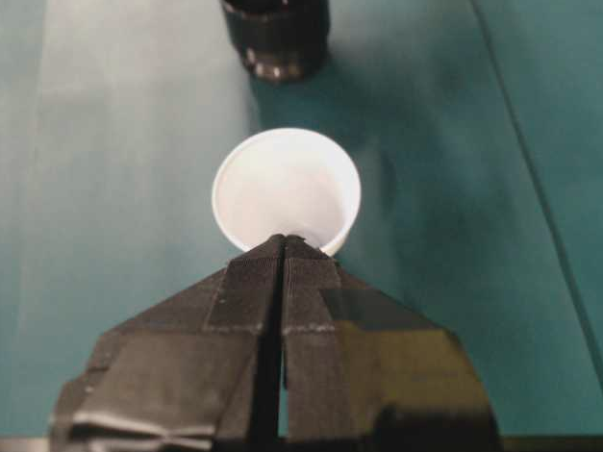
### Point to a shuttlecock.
shuttlecock not visible

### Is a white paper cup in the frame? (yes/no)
yes

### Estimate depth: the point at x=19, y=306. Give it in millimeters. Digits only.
381

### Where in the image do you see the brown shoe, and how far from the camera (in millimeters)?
brown shoe not visible

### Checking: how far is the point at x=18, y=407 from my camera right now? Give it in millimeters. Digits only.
349

